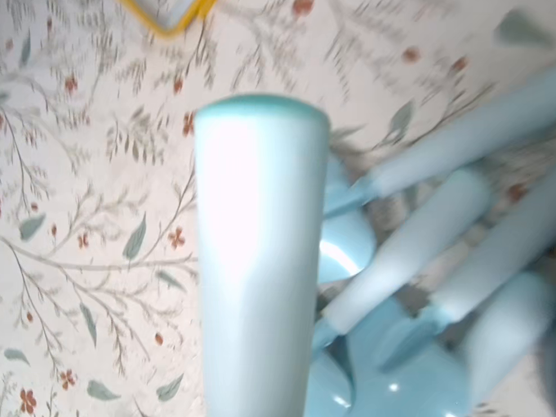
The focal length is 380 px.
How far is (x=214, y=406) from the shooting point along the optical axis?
62 millimetres

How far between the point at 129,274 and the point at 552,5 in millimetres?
302

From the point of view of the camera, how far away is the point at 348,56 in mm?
254

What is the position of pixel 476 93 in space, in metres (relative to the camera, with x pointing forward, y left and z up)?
(0.226, -0.110, 0.058)

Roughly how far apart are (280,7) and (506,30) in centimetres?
13.8

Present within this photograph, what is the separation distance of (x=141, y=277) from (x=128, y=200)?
0.184 feet

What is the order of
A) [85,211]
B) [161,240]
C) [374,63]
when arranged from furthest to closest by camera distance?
1. [85,211]
2. [161,240]
3. [374,63]

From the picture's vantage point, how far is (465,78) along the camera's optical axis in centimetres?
23.0

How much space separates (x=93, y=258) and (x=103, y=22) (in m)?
0.184

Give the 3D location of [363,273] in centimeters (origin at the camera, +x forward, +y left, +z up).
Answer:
(20.5, -4.5, -3.3)

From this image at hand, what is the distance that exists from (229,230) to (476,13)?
9.44 inches

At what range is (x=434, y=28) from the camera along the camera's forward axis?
0.241 m

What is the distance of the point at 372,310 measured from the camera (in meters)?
0.199

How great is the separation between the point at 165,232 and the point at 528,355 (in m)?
0.230

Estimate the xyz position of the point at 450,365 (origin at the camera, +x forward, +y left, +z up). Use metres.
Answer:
(0.178, -0.082, -0.070)

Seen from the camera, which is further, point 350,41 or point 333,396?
point 350,41

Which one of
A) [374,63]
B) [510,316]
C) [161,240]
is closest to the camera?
[510,316]

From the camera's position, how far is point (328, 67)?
25.6 centimetres

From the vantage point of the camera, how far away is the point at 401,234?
0.208 m

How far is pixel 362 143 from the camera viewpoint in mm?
240

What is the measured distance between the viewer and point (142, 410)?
25.2 cm

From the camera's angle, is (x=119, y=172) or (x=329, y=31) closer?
(x=329, y=31)

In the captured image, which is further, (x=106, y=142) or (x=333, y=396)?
(x=106, y=142)
